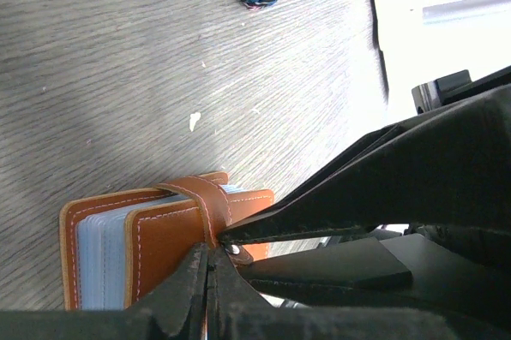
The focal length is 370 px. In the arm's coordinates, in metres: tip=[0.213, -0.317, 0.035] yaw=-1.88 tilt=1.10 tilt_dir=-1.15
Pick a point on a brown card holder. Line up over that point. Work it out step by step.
Brown card holder: at (165, 227)
Spot straight below the gripper: (202, 252)
Offset right in the image ≈ -0.023 m
Offset up in the image ≈ 0.016 m
Image right, in the arm's axes = (cos(yaw), sin(yaw)) = (cos(-1.88), sin(-1.88)) = (-0.304, -0.953)
Image up, in the arm's axes = (-sin(yaw), cos(yaw)) = (0.953, -0.304)
Move = offset right * image right + offset up * image up = -0.023 * (-0.304, -0.953) + 0.016 * (0.953, -0.304) = (0.022, 0.017) m
New position = tip + move = (0.213, -0.317) + (0.022, 0.017) = (0.235, -0.300) m
Length of the move = sqrt(0.022^2 + 0.017^2) = 0.028 m
Lined up to begin with (within 0.02 m)? 0.028 >= 0.02, so no
